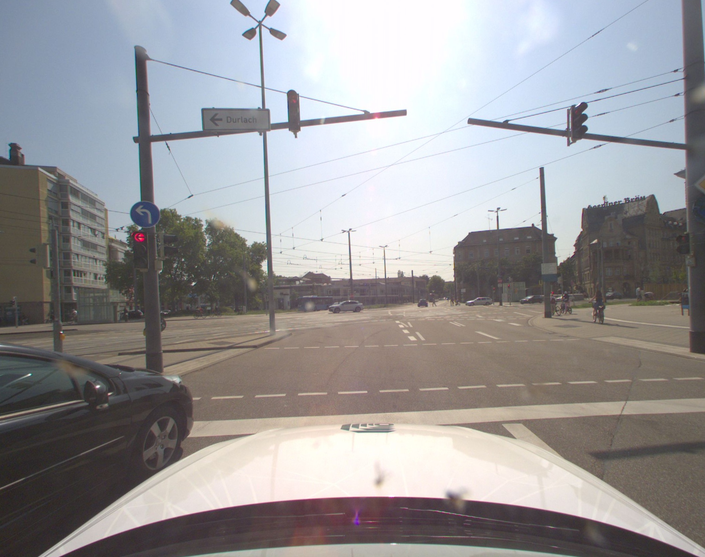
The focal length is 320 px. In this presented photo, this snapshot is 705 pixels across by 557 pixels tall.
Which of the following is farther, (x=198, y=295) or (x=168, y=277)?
(x=198, y=295)

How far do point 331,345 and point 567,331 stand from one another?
35.2 feet

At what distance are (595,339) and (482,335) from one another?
401 centimetres

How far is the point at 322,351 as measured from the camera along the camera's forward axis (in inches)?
402

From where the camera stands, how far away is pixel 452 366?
7.30 meters

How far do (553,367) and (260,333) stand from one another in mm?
14021

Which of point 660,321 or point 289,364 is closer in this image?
point 289,364

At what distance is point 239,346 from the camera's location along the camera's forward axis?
1120cm

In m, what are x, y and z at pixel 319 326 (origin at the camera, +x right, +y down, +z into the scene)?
(-2.05, 2.99, 20.24)

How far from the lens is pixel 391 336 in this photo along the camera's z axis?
14.1 m

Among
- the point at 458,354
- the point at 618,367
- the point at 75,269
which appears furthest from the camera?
the point at 75,269

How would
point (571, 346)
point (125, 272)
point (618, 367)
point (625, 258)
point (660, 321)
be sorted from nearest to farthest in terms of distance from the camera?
point (618, 367)
point (571, 346)
point (660, 321)
point (125, 272)
point (625, 258)

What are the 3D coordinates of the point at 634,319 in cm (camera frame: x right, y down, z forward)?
(1477, 212, 1634)

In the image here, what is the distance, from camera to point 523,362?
7651 mm

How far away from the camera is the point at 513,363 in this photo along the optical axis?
7.47 metres

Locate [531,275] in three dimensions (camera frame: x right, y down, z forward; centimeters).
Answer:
(4292, -70, 7633)

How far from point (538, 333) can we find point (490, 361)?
805cm

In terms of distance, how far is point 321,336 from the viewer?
14691 millimetres

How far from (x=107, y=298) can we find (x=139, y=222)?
4248 cm

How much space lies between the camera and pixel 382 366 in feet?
24.5

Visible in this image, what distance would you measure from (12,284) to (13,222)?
876 cm

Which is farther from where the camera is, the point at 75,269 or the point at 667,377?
the point at 75,269

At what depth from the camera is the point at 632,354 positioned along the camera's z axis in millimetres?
8349
